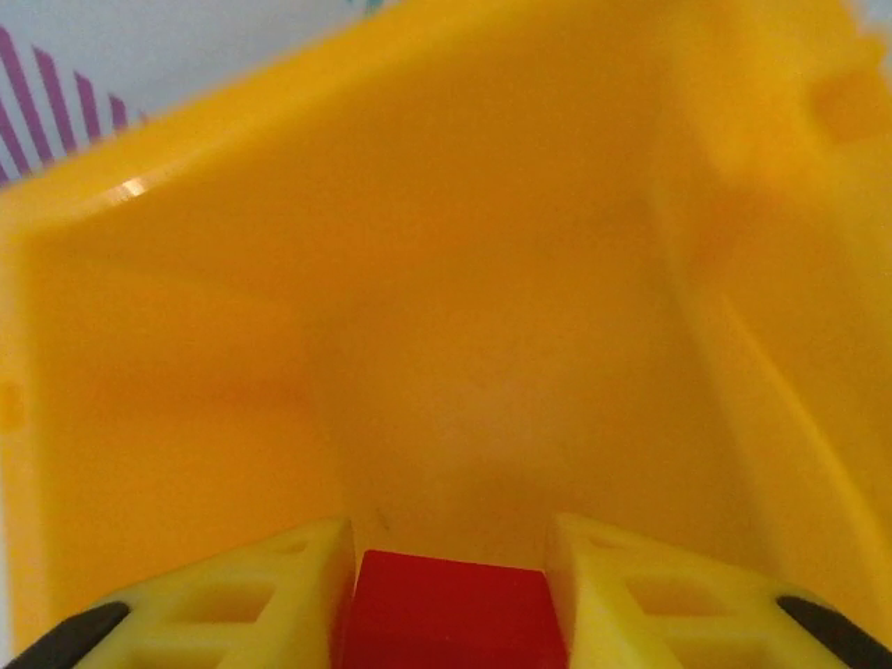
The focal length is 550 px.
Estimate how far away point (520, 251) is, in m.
0.135
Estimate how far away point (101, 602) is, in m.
0.064
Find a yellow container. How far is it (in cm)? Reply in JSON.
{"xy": [494, 265], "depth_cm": 13.7}
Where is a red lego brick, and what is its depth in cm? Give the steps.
Pixel: (432, 613)
Edges: (351, 609), (552, 609)
Apparent size = 552 − 351 = 201 px
True size ≈ 3.0 cm
Depth = focal length × true size ÷ apparent size = 550 × 3.0 ÷ 201 = 8.2 cm
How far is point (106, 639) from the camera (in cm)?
5.7
